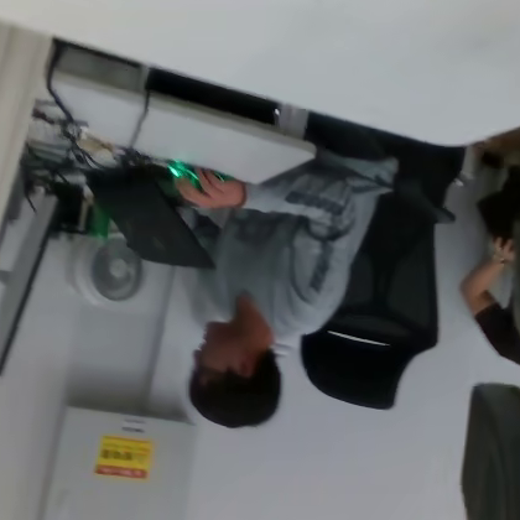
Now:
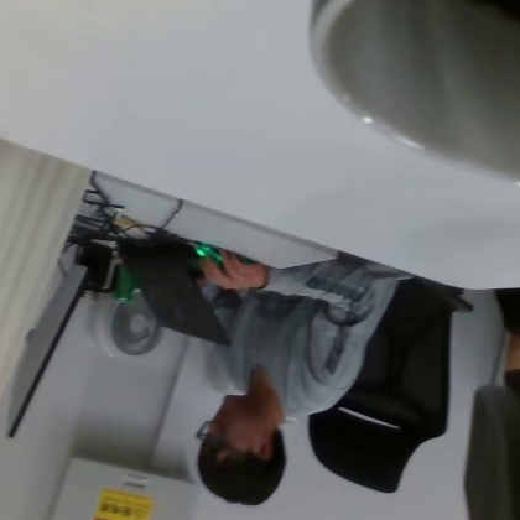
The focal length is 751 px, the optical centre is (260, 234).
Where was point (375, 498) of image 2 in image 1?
[372, 416]
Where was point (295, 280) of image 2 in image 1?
[274, 195]
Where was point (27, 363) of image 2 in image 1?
[7, 303]
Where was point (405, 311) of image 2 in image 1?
[387, 227]
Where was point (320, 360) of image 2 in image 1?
[305, 280]
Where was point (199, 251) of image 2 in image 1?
[173, 171]
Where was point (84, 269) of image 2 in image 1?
[53, 199]
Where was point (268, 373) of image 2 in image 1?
[254, 297]
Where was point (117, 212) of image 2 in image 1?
[81, 131]
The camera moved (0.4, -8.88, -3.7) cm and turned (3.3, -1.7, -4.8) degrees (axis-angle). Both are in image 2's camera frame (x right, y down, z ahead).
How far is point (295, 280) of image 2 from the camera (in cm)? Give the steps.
In image 1: (274, 195)
Lens distortion: small
With the camera's turn undone = (274, 195) rotated by (-3.3, 1.7, 4.8) degrees = (298, 240)
Shift in y = 240 - 280 = -40 px
Pixels from centre = 240 - 234 = 6 px
Depth = (focal length · move down - pixels from centre · move ahead) / shift = (751 · (-8.88) - 6 · (-3.7)) / (-40) = (-6668.88 - (-22.2)) / (-40) = -6646.68 / (-40) = 166.2 cm
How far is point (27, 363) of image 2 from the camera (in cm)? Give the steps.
In image 1: (7, 303)
Lens distortion: small
With the camera's turn undone = (7, 303) rotated by (-3.3, 1.7, 4.8) degrees = (23, 325)
Shift in y = 325 - 363 = -38 px
Pixels from centre = 325 - 234 = 91 px
Depth = (focal length · move down - pixels from centre · move ahead) / shift = (751 · (-8.88) - 91 · (-3.7)) / (-38) = (-6668.88 - (-336.7)) / (-38) = -6332.18 / (-38) = 166.6 cm
